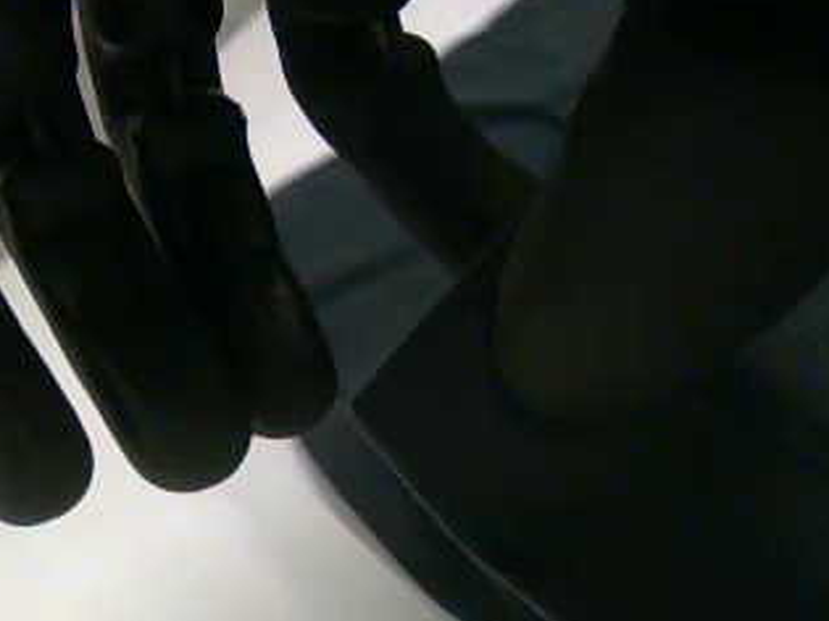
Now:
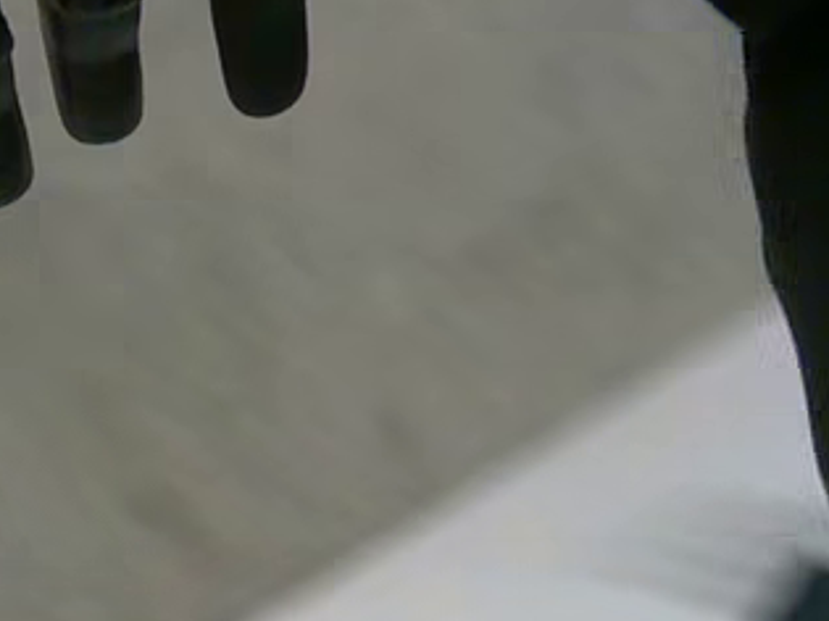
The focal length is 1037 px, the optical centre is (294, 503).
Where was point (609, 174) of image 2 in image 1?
out of view
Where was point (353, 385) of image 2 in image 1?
out of view
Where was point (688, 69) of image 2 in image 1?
out of view
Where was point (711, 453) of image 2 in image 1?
out of view
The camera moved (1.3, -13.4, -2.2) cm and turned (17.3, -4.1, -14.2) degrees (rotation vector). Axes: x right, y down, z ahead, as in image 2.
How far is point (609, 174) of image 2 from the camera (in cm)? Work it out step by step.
Match in image 1: out of view, so can't triangulate
Estimated depth ~ 80.9 cm
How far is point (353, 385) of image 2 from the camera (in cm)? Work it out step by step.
Match in image 1: out of view, so can't triangulate
Estimated depth ~ 74.4 cm
